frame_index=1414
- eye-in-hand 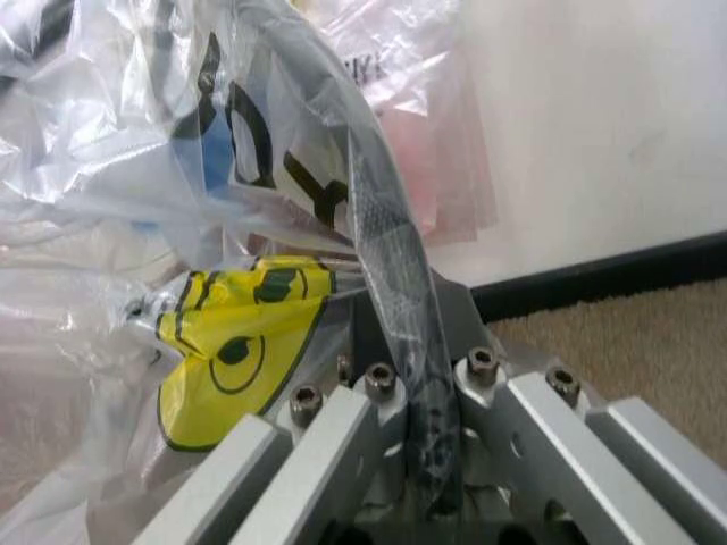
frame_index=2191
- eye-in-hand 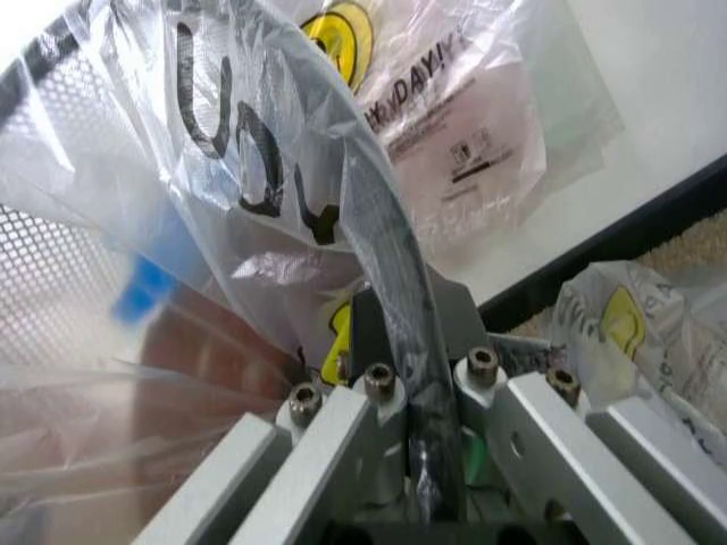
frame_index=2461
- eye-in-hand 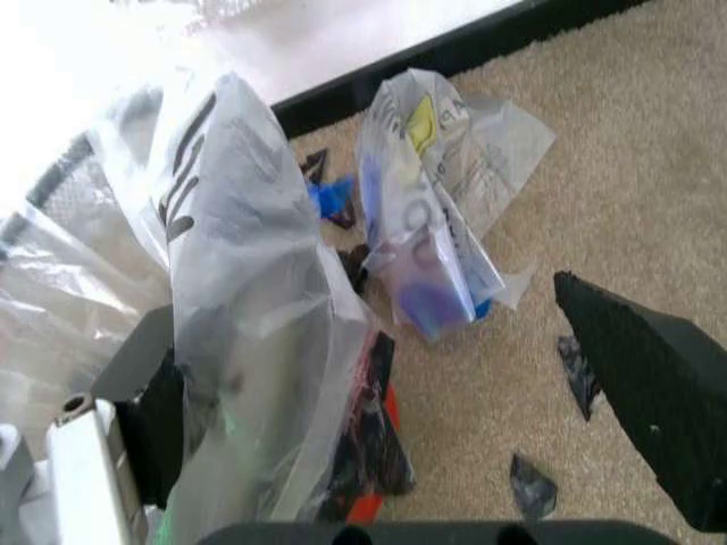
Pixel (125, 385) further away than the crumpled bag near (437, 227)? No
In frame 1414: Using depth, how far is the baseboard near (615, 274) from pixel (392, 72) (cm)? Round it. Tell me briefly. ~34 cm
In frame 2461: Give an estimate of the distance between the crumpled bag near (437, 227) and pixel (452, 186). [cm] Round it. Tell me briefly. The distance is about 8 cm.
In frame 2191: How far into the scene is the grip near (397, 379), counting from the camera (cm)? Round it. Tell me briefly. 10 cm from the camera.
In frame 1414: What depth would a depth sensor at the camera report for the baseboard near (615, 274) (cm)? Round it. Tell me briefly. That's 43 cm.
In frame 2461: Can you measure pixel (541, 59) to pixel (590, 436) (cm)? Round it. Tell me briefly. My estimate is 32 cm.
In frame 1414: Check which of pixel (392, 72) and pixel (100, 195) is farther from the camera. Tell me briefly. Pixel (392, 72) sits farther back.
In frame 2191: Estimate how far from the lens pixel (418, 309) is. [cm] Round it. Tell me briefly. I'd say 10 cm.
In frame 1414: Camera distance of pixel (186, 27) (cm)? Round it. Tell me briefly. Its depth is about 10 cm.
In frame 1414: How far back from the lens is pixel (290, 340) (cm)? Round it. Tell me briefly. Maybe 13 cm.
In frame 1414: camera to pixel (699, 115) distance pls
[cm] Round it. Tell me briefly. Its depth is about 34 cm.
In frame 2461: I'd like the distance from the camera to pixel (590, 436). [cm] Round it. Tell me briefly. Maybe 32 cm.
